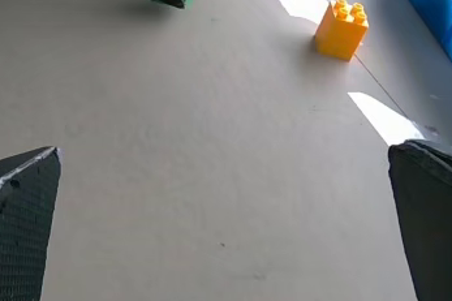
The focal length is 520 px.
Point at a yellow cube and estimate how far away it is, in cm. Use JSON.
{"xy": [344, 25], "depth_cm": 42.4}
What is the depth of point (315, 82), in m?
0.407
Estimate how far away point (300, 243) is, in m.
0.285
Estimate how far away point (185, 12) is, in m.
0.433
